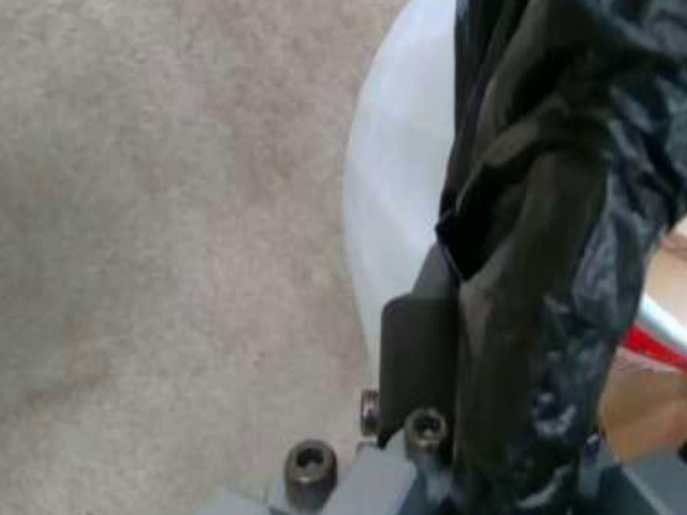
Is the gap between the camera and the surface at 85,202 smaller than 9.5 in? no
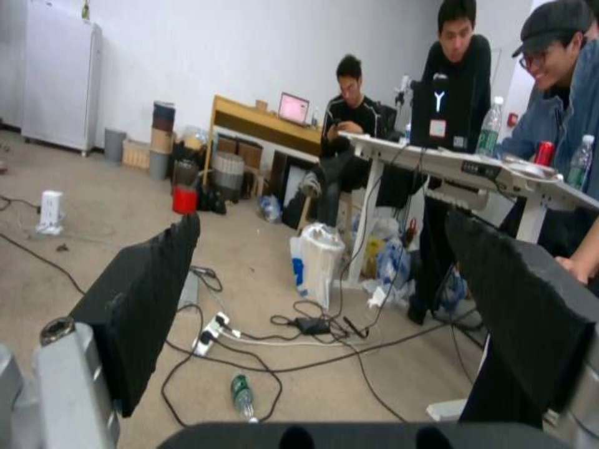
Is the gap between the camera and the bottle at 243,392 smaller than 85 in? yes
